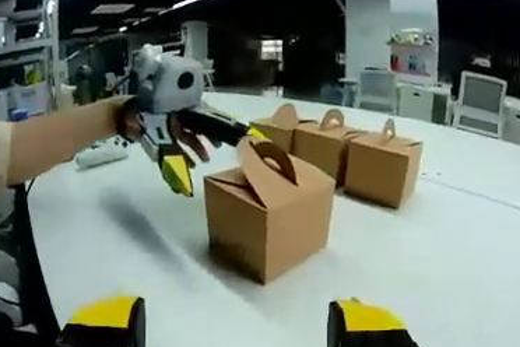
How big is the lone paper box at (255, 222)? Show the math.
Physical size ~ 12.6 cm
Edges: (228, 259), (302, 161)
Apparent size = sqrt((302 - 228)**2 + (259 - 161)**2) = 123 px
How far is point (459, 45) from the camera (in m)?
3.538
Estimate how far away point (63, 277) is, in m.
0.260
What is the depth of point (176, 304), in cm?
23.9
